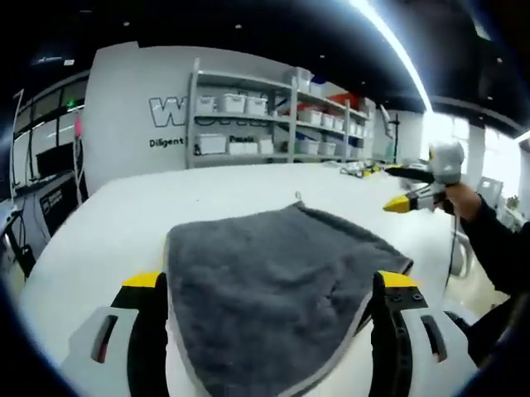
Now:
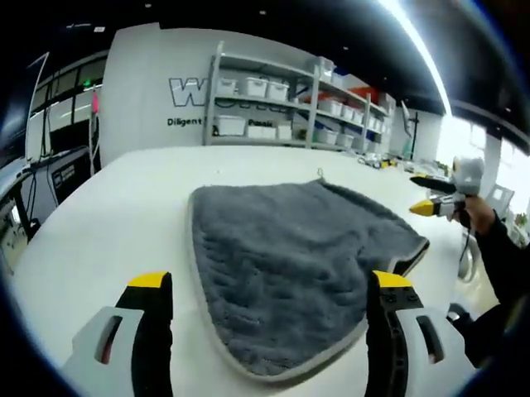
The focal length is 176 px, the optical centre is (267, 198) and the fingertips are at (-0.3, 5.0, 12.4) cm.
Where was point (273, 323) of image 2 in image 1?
[247, 365]
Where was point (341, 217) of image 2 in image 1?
[318, 246]
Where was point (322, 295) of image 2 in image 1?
[293, 337]
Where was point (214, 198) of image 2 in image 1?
[190, 237]
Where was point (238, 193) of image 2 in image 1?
[213, 230]
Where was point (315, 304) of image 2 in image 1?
[285, 348]
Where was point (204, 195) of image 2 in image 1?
[180, 235]
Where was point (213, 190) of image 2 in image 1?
[189, 228]
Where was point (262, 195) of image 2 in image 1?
[237, 229]
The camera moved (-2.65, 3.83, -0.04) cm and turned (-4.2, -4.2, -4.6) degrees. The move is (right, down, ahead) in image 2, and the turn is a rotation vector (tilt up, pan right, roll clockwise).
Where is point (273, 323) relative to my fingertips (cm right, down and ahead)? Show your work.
In image 1: (247, 365)
Lens distortion: too large to triangulate
Depth by eye ≈ 11.0 cm
Right of the camera ≈ 0.4 cm
Down from the camera ≈ 9.6 cm
Offset = (right, down, depth) − fingertips = (0.4, 9.6, 11.0) − (-0.3, 5.0, 12.4) = (0.7, 4.6, -1.4) cm
Between the fingers? no
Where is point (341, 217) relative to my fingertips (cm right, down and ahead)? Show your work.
In image 1: (318, 246)
Lens distortion: too large to triangulate
Depth by eye ≈ 29.2 cm
Right of the camera ≈ 13.1 cm
Down from the camera ≈ 3.4 cm
Offset = (right, down, depth) − fingertips = (13.1, 3.4, 29.2) − (-0.3, 5.0, 12.4) = (13.4, -1.6, 16.8) cm
Between the fingers? no
